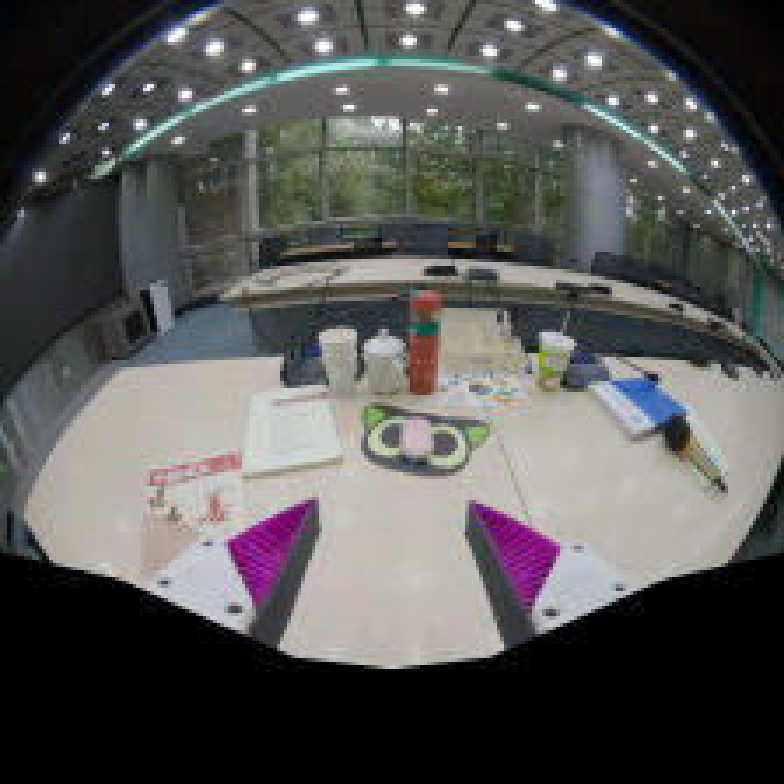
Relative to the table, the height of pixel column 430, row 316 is 0.18 m.
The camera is 0.38 m above the table.
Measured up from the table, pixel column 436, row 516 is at 0.00 m.
